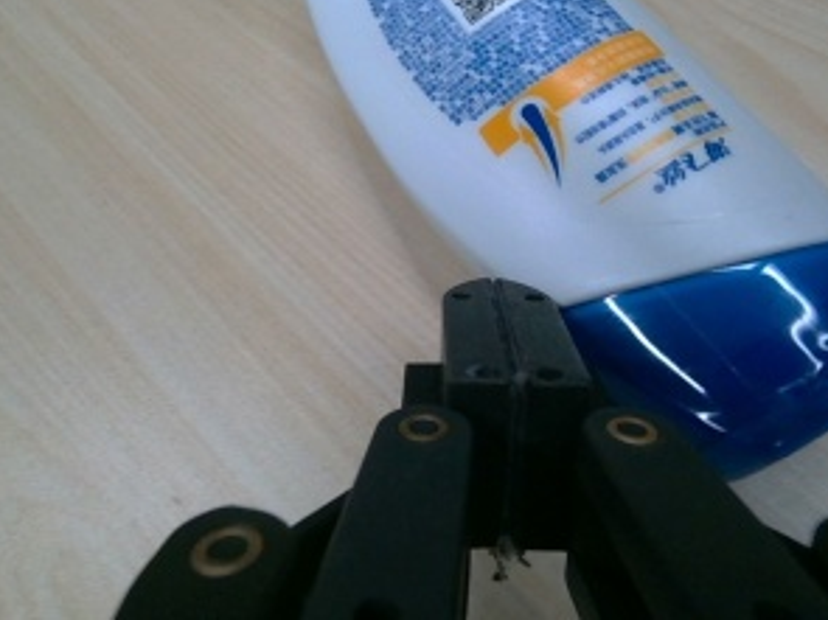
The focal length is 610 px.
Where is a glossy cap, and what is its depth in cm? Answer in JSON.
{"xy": [759, 349], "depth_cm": 9.7}
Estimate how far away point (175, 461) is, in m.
0.125
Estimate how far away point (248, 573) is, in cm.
5.3
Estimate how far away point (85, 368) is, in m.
0.137
